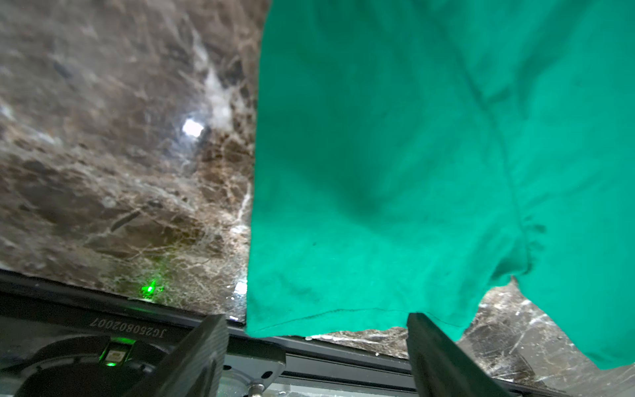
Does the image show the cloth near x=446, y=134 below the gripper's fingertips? No.
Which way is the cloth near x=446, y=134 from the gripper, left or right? Right.
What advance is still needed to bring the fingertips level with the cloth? Roughly 3.7cm.
